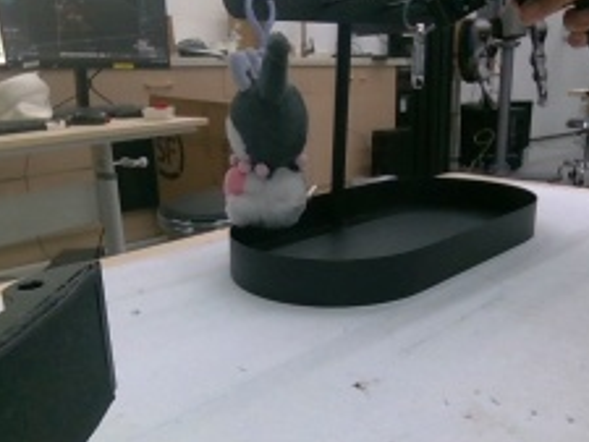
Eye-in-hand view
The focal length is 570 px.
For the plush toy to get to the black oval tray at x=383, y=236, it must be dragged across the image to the right.
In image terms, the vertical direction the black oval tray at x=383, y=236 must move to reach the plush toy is up.
